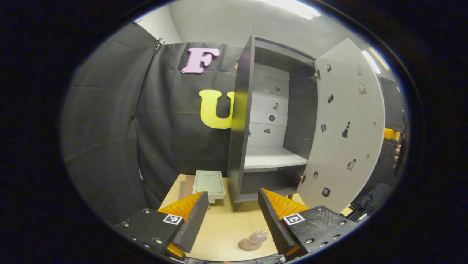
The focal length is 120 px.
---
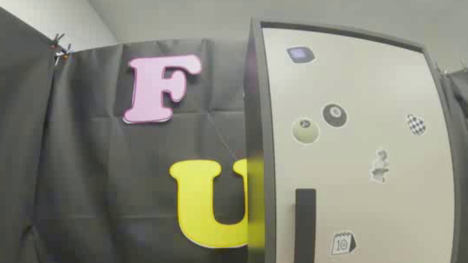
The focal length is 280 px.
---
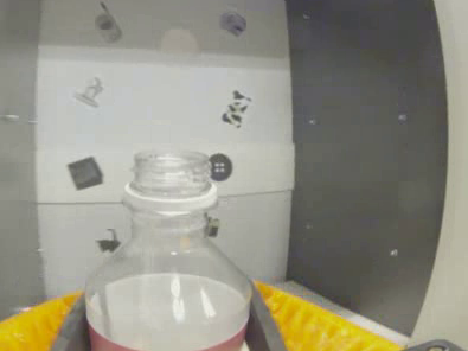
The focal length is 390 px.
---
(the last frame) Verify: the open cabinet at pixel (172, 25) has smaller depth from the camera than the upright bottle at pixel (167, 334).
no

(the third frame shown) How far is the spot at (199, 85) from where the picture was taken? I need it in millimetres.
roughly 518 mm

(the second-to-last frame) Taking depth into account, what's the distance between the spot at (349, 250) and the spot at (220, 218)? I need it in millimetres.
roughly 559 mm

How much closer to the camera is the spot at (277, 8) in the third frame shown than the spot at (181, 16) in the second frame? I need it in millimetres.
2186 mm

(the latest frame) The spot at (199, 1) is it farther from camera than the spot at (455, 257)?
yes

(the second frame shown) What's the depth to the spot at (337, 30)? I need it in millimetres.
roughly 555 mm

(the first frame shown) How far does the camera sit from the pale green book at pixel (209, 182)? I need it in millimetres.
roughly 657 mm

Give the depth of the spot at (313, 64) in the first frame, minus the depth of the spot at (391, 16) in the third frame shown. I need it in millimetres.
66 mm

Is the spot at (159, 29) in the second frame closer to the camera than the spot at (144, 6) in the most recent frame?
no

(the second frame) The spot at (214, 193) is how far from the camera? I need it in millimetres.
roughly 916 mm

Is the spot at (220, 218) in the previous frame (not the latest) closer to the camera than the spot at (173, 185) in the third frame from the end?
no

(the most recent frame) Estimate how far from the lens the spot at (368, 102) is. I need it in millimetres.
roughly 430 mm

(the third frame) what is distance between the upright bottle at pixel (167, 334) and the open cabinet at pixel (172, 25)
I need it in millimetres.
roughly 487 mm

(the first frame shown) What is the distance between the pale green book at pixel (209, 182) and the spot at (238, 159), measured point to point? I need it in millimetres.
roughly 332 mm

